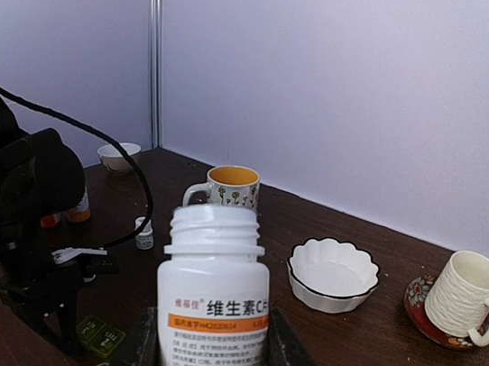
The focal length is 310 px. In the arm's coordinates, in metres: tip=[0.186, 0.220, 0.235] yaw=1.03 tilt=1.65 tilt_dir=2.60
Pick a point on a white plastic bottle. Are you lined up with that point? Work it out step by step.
White plastic bottle: at (214, 293)
Going straight down, the gripper lands at: (214, 325)
Offset right in the image ≈ 0.000 m
Offset up in the image ≈ -0.009 m, after correcting for the viewing angle (in raw pixels, the point is above the landing spot)
Image right, in the arm's axes = (cos(yaw), sin(yaw)) = (cos(1.03), sin(1.03)) = (0.515, 0.857)
Image up, in the arm's axes = (-sin(yaw), cos(yaw)) = (-0.857, 0.515)
Move = offset right × image right + offset up × image up = 0.000 × (0.515, 0.857) + (-0.009) × (-0.857, 0.515) = (0.008, -0.005) m
Target = tip + move = (0.186, 0.220) + (0.008, -0.005) = (0.194, 0.215) m
Length of the move = √(0.008² + (-0.005)²) = 0.009 m
Lined up (within 0.02 m)? 0.009 < 0.02, so yes
